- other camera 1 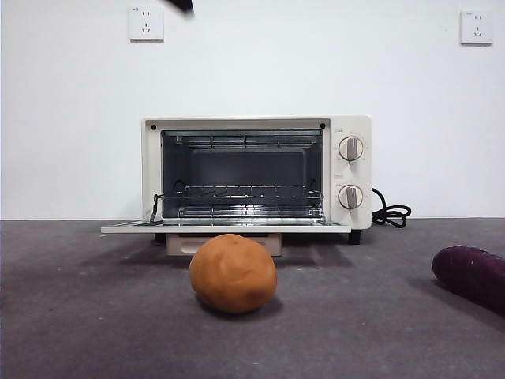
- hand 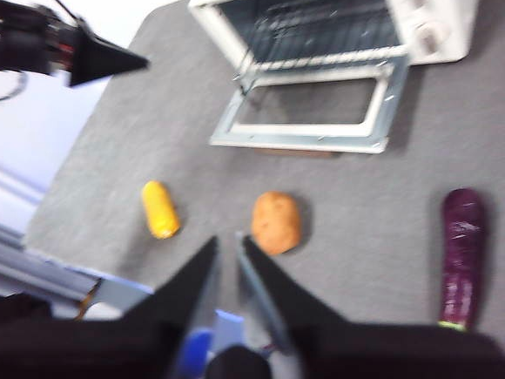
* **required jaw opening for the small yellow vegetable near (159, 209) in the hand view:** 5.0 centimeters
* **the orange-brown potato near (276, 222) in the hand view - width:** 6.8 centimeters
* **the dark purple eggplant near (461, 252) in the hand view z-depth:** 38.5 centimeters
